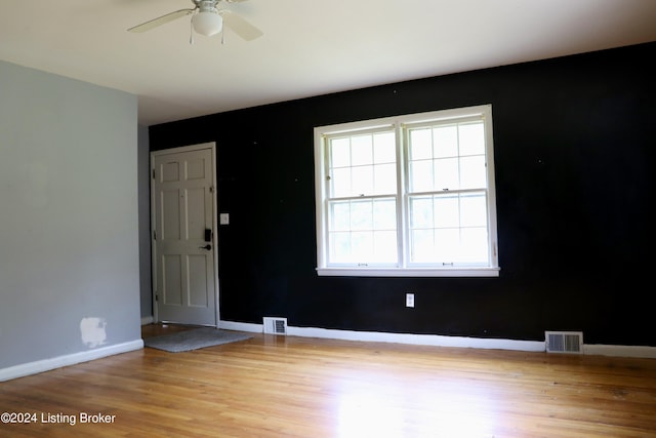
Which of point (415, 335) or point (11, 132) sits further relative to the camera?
point (415, 335)

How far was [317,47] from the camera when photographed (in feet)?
12.6

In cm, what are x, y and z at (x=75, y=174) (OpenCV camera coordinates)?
(-219, -38, 438)

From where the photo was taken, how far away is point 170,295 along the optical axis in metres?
6.16

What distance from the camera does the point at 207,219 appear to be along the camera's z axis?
590 centimetres

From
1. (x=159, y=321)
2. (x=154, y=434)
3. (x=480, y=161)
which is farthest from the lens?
(x=159, y=321)

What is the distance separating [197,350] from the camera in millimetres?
4684

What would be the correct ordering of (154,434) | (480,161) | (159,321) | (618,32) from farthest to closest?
1. (159,321)
2. (480,161)
3. (618,32)
4. (154,434)

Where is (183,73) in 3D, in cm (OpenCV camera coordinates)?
(-124, -126, 436)

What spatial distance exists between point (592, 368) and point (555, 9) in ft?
8.24

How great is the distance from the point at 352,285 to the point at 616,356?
7.60ft

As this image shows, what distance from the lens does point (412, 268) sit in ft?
15.4

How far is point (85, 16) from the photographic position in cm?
321

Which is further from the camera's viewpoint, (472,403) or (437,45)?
(437,45)

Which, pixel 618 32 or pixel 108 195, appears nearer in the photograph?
pixel 618 32

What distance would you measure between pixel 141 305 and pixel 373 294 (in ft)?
9.98

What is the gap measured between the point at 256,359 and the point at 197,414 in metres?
1.36

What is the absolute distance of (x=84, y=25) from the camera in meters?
3.33

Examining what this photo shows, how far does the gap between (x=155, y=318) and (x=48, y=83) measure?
124 inches

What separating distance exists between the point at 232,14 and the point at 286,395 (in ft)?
7.66

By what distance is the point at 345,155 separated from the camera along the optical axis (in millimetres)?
5137

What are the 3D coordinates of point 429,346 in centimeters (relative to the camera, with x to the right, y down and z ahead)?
(93, 115, 459)

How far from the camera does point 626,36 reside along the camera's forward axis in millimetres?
3783
